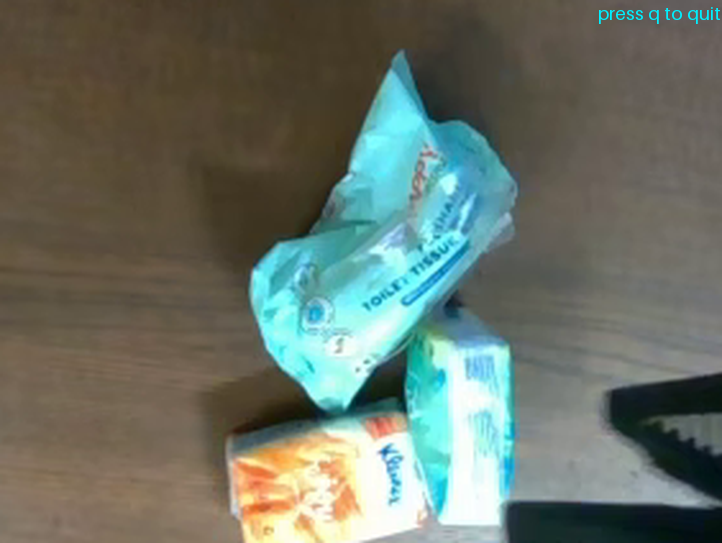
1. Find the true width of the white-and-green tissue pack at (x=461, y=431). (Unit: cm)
Roughly 4.1cm.
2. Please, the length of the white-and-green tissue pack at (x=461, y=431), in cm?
around 8.5cm
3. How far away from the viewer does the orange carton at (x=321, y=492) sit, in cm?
Depth: 33.3cm.
